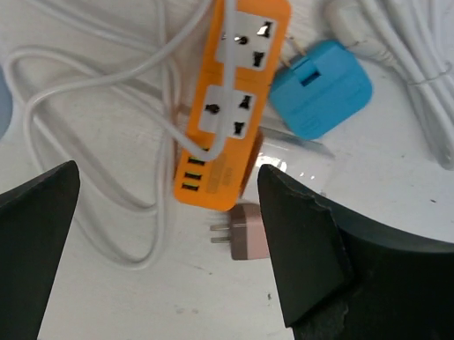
How wide is the plug located at (x=325, y=86) from the gripper's point of view?
1) 1.8 inches 2) 1.2 inches 3) 2.5 inches
Answer: 3
